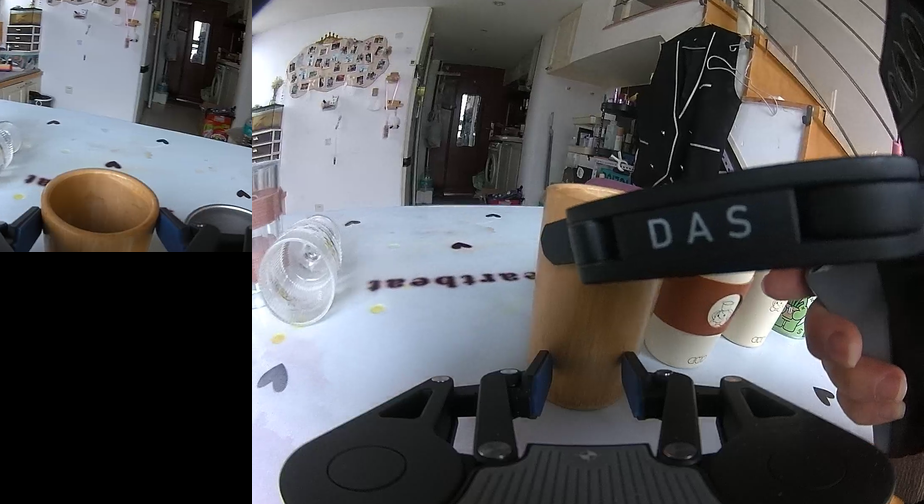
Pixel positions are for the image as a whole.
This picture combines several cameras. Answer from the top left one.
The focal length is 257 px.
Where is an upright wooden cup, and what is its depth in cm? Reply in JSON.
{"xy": [99, 220], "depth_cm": 15.7}
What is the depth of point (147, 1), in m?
2.056
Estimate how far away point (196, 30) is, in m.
3.711
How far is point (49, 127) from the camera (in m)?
0.552
